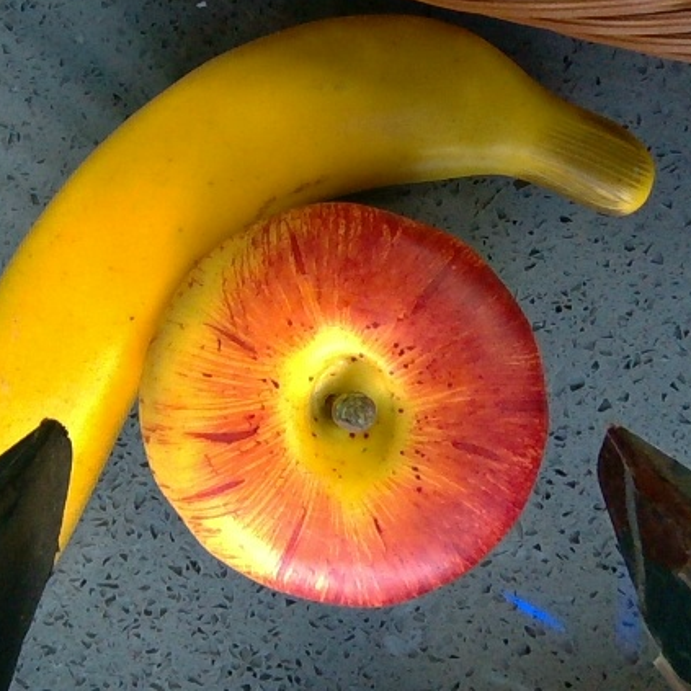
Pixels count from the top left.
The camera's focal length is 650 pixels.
Q1. Tell me how to nudge the arm so it's aiming right at the red apple. Use centimetres.
A1. 0.3cm right, 0.6cm up

Q2. Work out how far the red apple is from the camera's viewpoint. Use centimetres.
A2. 10.0cm

